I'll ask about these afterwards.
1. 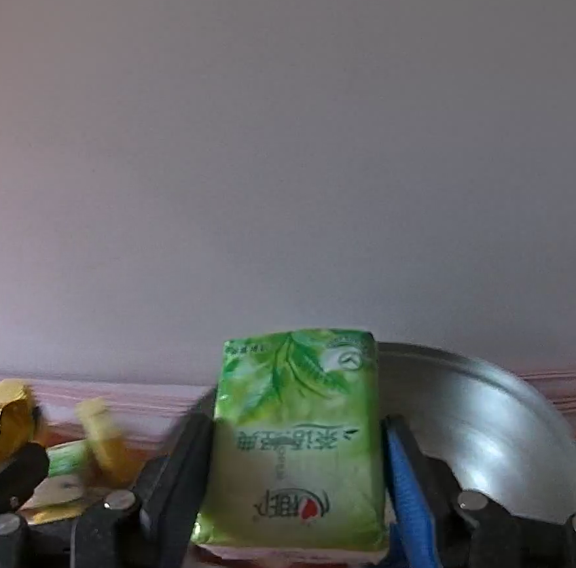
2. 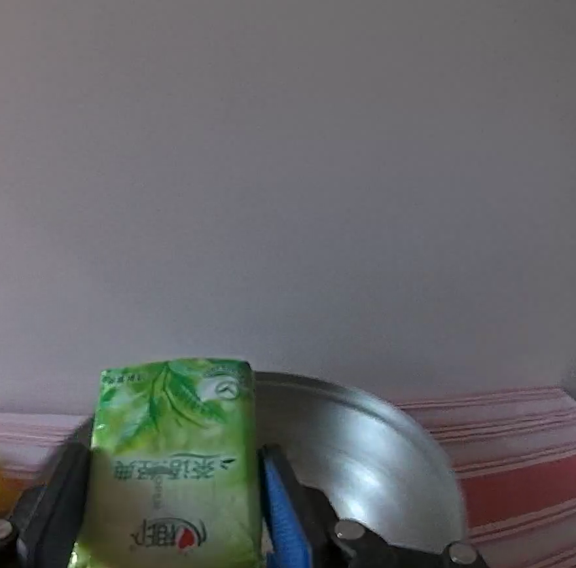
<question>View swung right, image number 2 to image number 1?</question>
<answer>No</answer>
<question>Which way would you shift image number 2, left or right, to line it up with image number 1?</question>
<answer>Right</answer>
